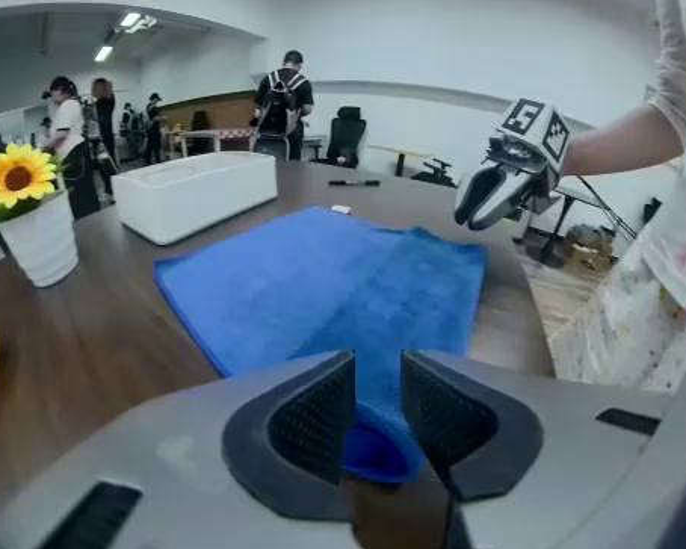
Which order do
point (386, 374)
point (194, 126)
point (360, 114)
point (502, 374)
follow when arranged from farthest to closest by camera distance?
point (194, 126) → point (360, 114) → point (386, 374) → point (502, 374)

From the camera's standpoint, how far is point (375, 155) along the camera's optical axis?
8.476 feet

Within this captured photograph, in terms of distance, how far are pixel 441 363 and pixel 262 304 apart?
167 millimetres

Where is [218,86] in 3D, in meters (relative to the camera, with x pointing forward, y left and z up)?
(2.832, 2.178, 2.963)

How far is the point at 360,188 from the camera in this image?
566 millimetres

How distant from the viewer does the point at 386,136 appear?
2416 mm

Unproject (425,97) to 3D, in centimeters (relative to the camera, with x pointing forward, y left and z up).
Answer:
(198.3, -88.4, 197.2)

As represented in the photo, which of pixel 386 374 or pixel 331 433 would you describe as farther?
pixel 386 374

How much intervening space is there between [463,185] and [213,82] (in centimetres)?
458.9

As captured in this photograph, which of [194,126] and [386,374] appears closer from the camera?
[386,374]

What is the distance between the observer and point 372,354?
0.171m

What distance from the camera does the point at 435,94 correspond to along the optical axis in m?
1.915

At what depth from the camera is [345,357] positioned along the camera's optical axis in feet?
0.353

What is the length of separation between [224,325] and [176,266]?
12.3 cm

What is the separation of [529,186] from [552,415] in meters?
0.298

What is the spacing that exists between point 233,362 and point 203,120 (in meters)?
4.912

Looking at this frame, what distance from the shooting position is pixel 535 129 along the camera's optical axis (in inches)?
7.02

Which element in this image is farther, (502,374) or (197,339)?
(197,339)

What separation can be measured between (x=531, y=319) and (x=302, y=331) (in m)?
0.232

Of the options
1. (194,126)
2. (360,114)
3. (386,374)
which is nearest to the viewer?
(386,374)

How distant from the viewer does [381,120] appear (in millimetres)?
2335

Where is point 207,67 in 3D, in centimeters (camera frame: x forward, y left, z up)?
(268.9, 244.1, 334.2)

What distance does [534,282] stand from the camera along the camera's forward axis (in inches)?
59.96
